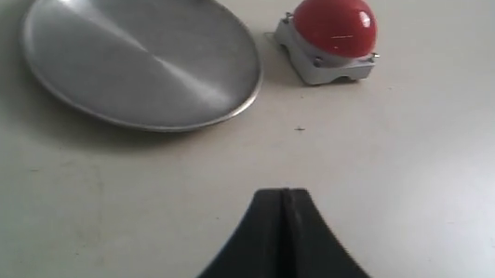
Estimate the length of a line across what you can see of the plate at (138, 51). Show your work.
Real size ≈ 18.0 cm
Edges: (22, 26), (260, 76)
Size in the image = √((260 - 22)² + (76 - 26)²) = 243 px
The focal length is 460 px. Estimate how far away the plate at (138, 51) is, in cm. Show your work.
Distance from the camera = focal length · real size / size in the image = 460 · 18.0 / 243 = 34.1 cm
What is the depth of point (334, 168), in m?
0.361
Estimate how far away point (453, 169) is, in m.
0.413
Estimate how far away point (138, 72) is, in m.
0.359
